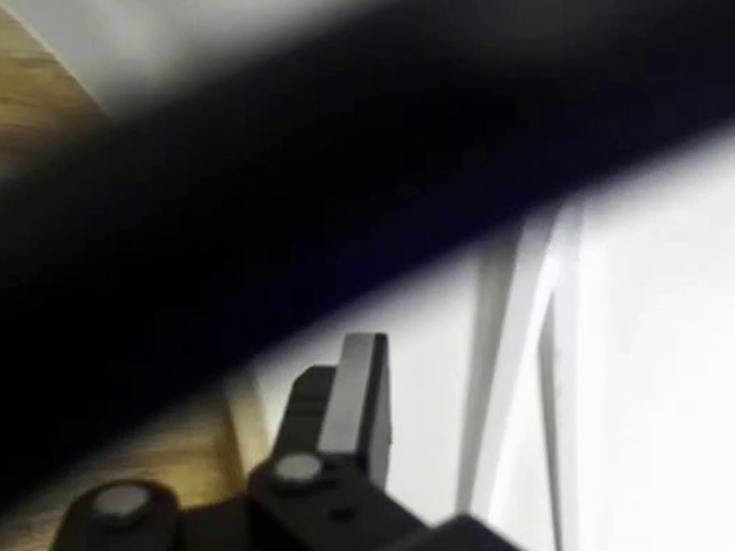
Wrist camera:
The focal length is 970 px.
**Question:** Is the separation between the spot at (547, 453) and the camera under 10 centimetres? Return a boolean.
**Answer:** false

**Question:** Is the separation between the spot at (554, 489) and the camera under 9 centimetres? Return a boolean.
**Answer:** false

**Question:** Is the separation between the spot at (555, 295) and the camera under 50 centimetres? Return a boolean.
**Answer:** true

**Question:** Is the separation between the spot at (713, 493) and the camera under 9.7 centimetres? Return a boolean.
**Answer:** false

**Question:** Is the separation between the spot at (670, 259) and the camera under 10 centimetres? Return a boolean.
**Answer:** false

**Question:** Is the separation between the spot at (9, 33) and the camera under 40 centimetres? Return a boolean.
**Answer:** true

